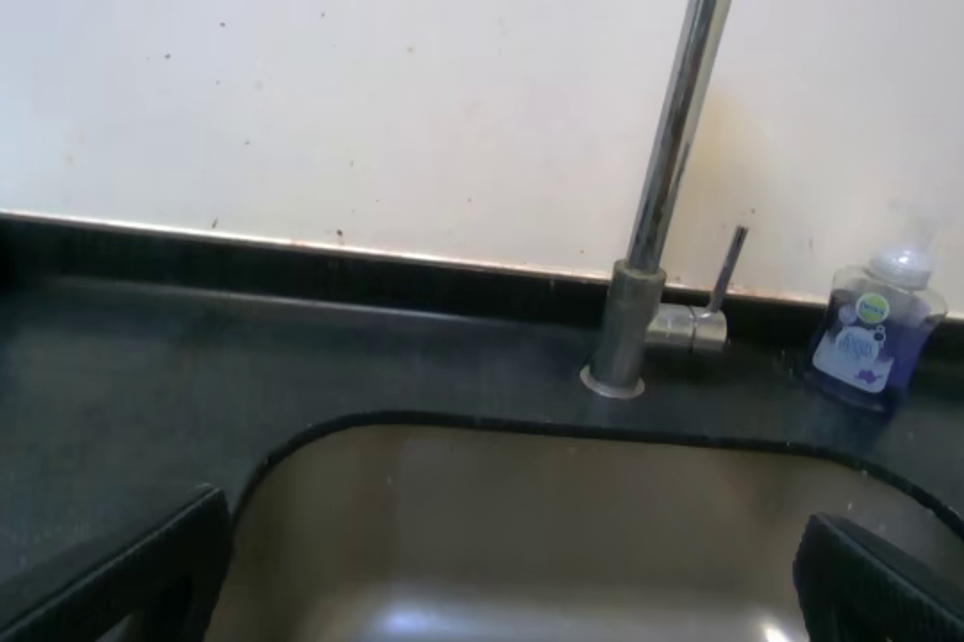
Q1. If objects in the photo were listed from top to bottom, which of the soap bottle at (x=873, y=330) or the tap at (x=659, y=198) would come later?
1. the tap
2. the soap bottle
A1. 2.

Q2. If the right half of the photo were blacked out, could you still see the soap bottle at (x=873, y=330)?
1. yes
2. no
A2. 2.

Q3. After rotating the image 360 degrees, does the tap at (x=659, y=198) appear to the left of the soap bottle at (x=873, y=330)?
1. yes
2. no
A3. 1.

Q4. Which way, right or left, is the correct direction to pan the camera to centre the tap at (x=659, y=198)?
1. left
2. right
A4. 2.

